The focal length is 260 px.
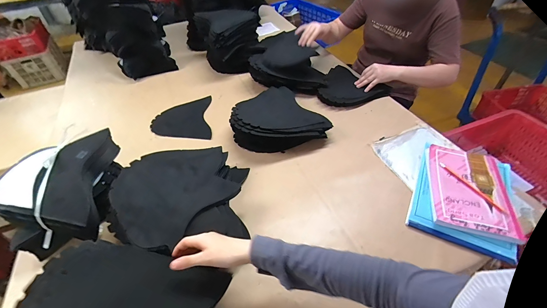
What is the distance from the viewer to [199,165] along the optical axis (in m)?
0.623

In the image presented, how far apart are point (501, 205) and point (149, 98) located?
1167mm

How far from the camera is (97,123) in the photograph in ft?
3.014

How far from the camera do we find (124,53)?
40.54 inches

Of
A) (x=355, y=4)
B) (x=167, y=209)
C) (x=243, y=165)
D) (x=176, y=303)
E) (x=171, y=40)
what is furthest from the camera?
(x=171, y=40)

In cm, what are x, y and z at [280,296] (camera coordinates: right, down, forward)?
(1.4, 28.6, 51.6)

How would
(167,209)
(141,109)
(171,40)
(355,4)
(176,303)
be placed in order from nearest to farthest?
(176,303) → (167,209) → (141,109) → (355,4) → (171,40)

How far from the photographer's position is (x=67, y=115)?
972 mm

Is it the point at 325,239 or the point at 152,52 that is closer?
the point at 325,239

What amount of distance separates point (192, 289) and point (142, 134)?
2.021ft

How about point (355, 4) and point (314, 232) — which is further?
point (355, 4)

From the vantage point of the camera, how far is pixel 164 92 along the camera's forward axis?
3.462 feet

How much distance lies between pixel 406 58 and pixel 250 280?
3.594ft

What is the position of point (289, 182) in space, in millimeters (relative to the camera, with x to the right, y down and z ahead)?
(44, 78, 712)

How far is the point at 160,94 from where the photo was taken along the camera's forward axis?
41.13 inches

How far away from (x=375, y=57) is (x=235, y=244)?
107.4 centimetres

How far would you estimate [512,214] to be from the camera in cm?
58.2

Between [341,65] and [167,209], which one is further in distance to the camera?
[341,65]

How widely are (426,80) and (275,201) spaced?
2.497ft

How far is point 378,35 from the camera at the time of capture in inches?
42.35

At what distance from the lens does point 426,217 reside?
599mm

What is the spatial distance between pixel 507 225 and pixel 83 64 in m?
1.654

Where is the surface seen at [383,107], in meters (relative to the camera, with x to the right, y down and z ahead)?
(0.385, -0.163, 0.903)
